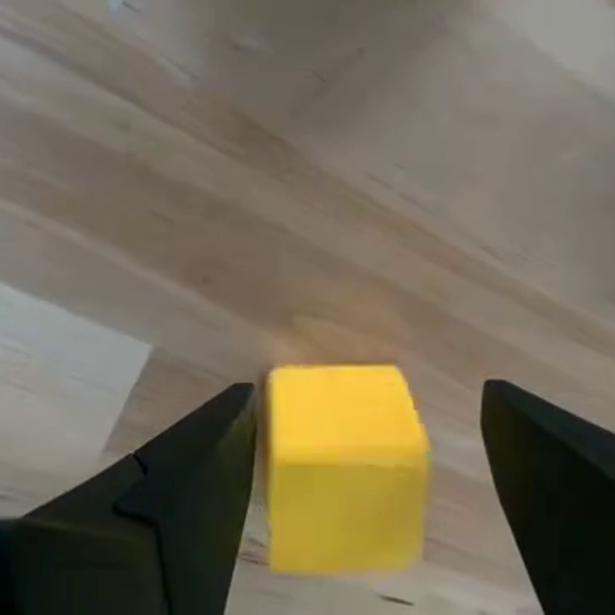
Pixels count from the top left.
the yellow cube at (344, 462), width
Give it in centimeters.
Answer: 2.8 centimeters
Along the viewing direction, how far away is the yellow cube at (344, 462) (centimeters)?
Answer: 9.6 centimeters
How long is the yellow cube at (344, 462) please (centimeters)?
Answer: 4.2 centimeters
